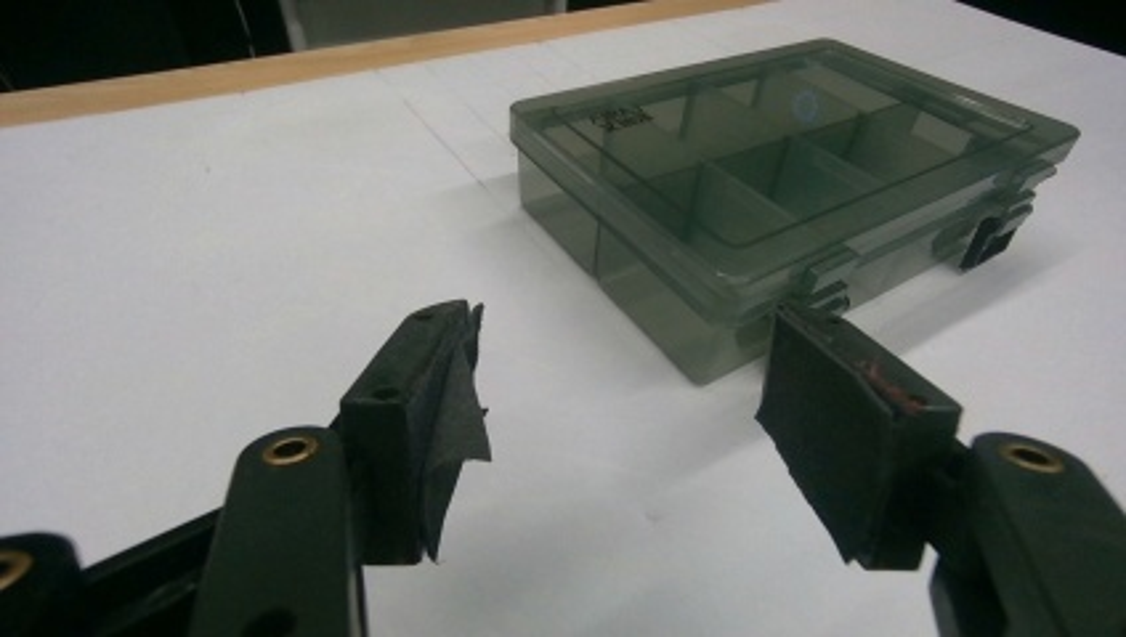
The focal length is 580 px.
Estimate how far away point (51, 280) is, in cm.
21.6
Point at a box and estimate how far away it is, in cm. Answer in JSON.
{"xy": [673, 203], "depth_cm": 19.0}
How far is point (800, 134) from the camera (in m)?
0.242
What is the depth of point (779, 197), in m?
0.252
